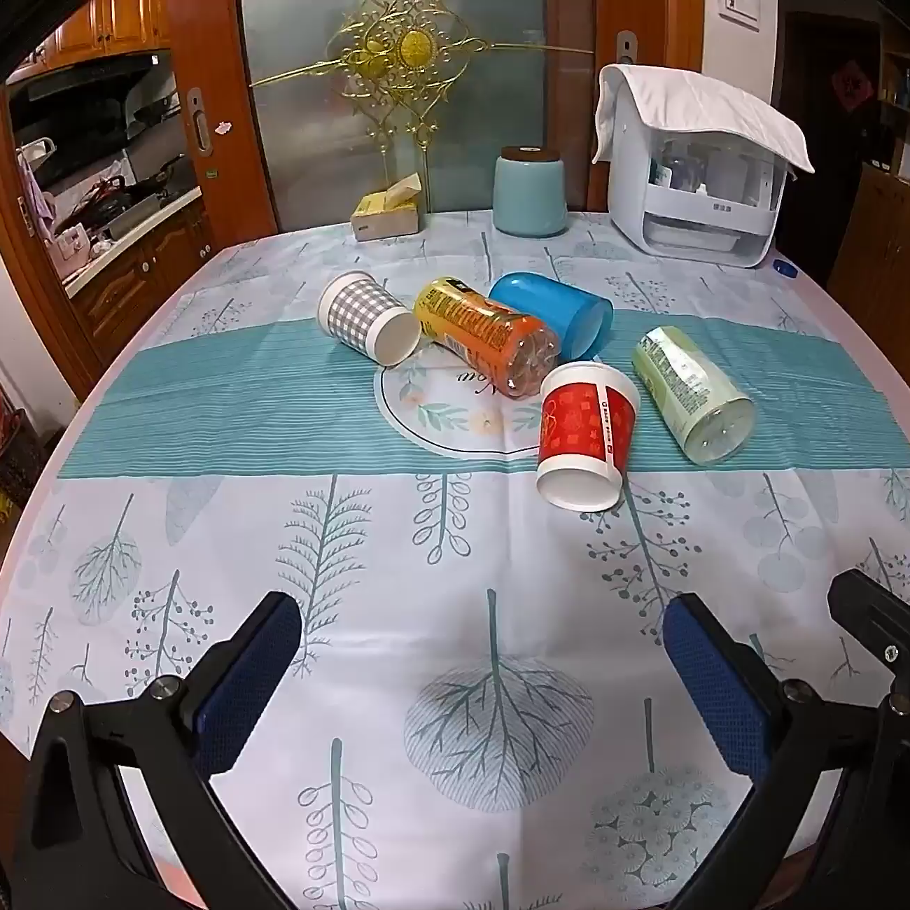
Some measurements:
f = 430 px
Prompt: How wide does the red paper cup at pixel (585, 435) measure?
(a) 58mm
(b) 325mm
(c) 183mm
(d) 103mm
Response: (a)

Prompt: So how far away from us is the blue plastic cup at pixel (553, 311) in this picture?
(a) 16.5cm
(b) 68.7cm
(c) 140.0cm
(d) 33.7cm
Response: (d)

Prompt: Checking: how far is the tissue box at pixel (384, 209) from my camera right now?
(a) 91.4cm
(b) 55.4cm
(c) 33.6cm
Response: (b)

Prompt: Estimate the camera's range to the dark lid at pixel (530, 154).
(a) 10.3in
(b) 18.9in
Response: (b)

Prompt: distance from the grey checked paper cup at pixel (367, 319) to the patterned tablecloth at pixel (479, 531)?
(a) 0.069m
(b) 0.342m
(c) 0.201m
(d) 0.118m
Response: (c)

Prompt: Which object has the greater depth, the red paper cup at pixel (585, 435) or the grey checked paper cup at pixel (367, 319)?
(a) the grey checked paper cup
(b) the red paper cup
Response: (a)

